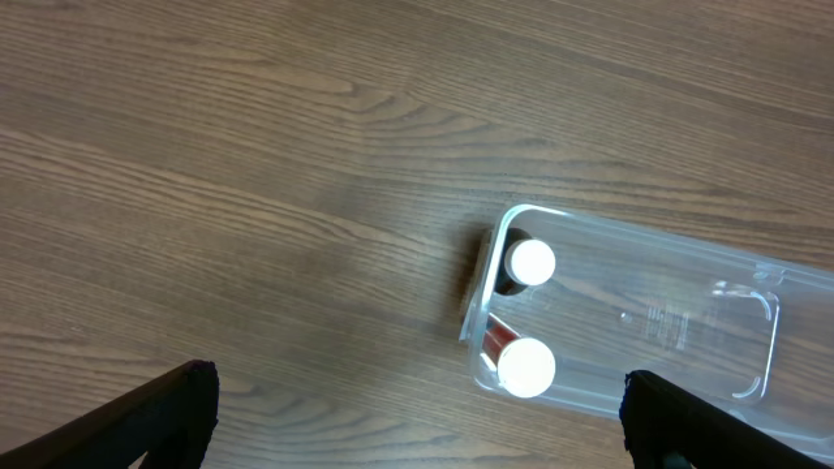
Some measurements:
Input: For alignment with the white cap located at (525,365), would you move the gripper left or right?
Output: right
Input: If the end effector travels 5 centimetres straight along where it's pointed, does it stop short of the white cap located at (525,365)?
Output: yes
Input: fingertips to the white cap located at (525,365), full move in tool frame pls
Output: 6.2 centimetres to the right; 10.3 centimetres down; 11.6 centimetres forward
